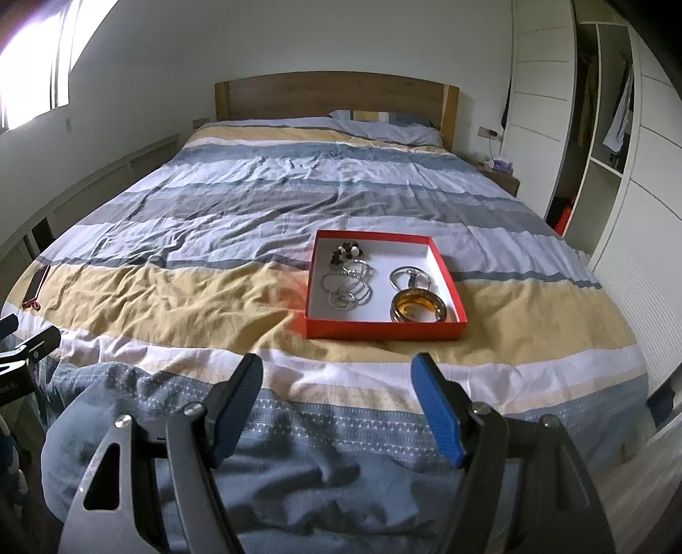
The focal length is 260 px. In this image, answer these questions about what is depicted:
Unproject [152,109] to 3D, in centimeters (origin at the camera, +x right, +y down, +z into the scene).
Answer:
(-143.4, -137.4, 129.0)

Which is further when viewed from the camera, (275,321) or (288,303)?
(288,303)

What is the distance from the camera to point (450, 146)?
1667mm

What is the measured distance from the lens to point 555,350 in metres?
0.288

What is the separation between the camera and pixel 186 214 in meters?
0.575

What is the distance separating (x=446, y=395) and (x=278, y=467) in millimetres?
193

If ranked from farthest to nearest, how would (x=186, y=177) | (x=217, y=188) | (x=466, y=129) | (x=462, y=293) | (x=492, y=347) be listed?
(x=466, y=129), (x=186, y=177), (x=217, y=188), (x=462, y=293), (x=492, y=347)

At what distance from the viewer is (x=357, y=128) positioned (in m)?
1.464

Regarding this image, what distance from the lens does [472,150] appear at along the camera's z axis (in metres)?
1.736

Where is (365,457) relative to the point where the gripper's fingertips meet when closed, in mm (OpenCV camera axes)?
(25, 123, 77)

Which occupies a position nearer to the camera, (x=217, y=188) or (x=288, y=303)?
(x=288, y=303)

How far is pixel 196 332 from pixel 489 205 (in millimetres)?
822

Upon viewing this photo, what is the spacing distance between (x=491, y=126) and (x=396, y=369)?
2267mm

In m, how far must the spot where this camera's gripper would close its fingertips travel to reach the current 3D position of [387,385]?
0.156

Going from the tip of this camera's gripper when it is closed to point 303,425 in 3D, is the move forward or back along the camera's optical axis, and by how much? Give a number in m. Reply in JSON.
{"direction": "forward", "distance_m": 0.095}

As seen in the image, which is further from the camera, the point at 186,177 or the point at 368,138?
the point at 368,138

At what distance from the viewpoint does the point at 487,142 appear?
1669mm

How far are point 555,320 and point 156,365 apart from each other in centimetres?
59.2

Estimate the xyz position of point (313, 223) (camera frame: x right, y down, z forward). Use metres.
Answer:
(-0.049, -0.132, 0.538)

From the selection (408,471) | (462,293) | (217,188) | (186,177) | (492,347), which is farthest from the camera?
(186,177)

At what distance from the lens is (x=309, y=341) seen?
0.312 meters

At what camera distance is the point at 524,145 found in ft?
4.459

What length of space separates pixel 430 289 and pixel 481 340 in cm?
11.7

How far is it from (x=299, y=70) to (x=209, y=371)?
2056 mm

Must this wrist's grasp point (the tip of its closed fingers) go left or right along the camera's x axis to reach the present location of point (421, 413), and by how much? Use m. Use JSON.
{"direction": "right", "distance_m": 0.082}

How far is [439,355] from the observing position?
0.975 ft

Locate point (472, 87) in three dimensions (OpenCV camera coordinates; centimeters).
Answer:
(105.4, -155.9, 139.7)
